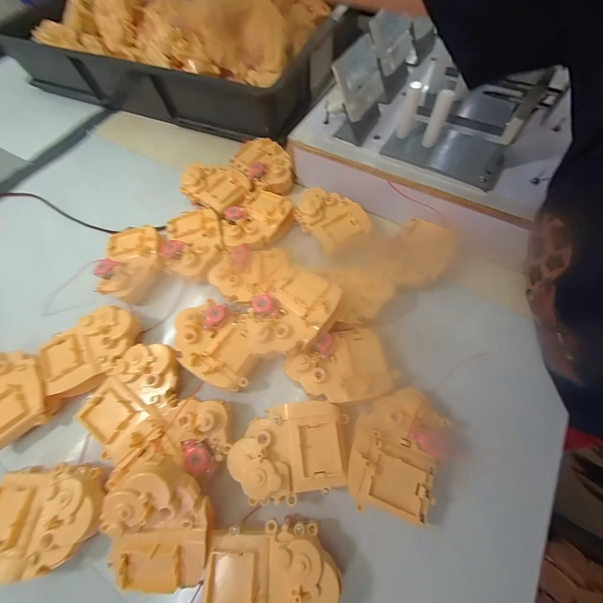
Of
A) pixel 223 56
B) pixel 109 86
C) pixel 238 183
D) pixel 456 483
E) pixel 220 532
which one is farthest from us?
pixel 109 86

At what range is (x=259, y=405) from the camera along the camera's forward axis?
0.884 ft

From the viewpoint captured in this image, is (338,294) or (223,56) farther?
(223,56)

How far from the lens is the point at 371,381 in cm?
24.7

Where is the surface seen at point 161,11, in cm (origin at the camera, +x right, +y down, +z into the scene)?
(-23.7, -48.9, 44.9)

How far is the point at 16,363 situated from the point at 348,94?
45.1cm

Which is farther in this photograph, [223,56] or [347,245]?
[223,56]

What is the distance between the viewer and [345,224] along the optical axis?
32.2 centimetres

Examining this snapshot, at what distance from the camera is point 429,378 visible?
0.300 metres

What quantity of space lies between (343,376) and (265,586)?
6.25 inches

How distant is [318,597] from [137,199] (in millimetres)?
581

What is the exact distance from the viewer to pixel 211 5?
41.5cm

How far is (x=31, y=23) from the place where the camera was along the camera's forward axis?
50.5 cm

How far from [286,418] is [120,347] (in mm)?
189

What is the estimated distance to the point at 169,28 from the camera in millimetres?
417

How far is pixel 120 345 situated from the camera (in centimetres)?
28.0

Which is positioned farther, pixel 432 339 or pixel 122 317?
pixel 432 339

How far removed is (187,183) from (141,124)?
0.792 ft

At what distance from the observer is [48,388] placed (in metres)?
0.260

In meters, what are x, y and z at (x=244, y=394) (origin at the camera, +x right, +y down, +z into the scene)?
(-0.059, 0.097, 0.277)

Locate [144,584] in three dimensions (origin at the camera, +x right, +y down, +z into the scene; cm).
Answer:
(-11.2, 20.3, 19.1)

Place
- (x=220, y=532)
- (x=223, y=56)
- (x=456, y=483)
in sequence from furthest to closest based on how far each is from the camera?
(x=223, y=56) → (x=456, y=483) → (x=220, y=532)

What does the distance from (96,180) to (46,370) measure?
35.5 centimetres
